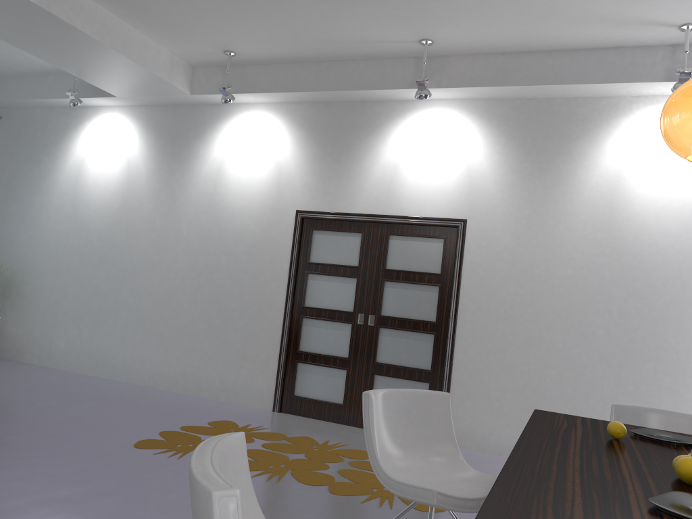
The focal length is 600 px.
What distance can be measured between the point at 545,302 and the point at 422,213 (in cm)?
138

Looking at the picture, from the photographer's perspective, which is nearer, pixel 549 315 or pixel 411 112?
pixel 549 315

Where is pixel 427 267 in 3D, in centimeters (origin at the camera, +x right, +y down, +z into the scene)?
(77, 8, 566)

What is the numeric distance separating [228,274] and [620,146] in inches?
157

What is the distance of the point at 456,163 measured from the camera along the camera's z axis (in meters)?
5.62

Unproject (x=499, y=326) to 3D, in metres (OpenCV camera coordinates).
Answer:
(1.37, 0.59, 5.33)

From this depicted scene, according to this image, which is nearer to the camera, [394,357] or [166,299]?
[394,357]

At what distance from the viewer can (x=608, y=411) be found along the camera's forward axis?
4941 mm

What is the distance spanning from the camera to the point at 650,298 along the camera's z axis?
16.1 ft

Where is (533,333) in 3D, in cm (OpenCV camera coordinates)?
(163, 64, 522)

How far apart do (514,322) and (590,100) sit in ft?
6.73

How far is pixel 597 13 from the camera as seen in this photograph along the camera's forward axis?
4.42m

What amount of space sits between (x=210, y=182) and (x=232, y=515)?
5.72 metres

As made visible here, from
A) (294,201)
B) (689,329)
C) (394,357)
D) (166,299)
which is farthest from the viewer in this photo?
(166,299)

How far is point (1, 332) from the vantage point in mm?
7521

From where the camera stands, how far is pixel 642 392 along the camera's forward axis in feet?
16.0

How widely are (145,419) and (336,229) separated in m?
2.49

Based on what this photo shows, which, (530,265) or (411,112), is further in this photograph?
(411,112)

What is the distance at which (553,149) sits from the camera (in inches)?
209

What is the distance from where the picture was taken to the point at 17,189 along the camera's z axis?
7673 millimetres

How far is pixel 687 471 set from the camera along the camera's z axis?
66.9 inches

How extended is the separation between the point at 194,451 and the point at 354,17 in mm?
4254

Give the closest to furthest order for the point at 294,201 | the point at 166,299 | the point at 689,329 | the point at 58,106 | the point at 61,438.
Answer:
the point at 61,438, the point at 689,329, the point at 294,201, the point at 166,299, the point at 58,106
